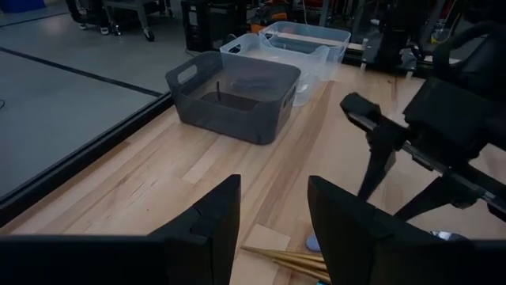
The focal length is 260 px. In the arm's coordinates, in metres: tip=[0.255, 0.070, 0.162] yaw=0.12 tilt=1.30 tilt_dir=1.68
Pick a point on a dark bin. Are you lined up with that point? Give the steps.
Dark bin: pixel (234, 92)
Where the gripper would land if lowered vertically: below the picture
Error right in the picture ~ -0.048 m
Error up in the picture ~ 0.406 m
Picture right, in the arm's axes = (cos(yaw), sin(yaw)) = (cos(0.12), sin(0.12)) = (0.993, 0.120)
Picture up, in the arm's axes = (-sin(yaw), cos(yaw)) = (-0.120, 0.993)
Move = error right * picture right + error up * picture up = -0.048 * (0.993, 0.120) + 0.406 * (-0.120, 0.993) = (-0.096, 0.397) m
New position = tip + move = (0.255, 0.070) + (-0.096, 0.397) = (0.159, 0.467) m
Length of the move = sqrt((-0.096)**2 + 0.397**2) = 0.408 m
Lined up (within 0.02 m)? 0.408 >= 0.02, so no
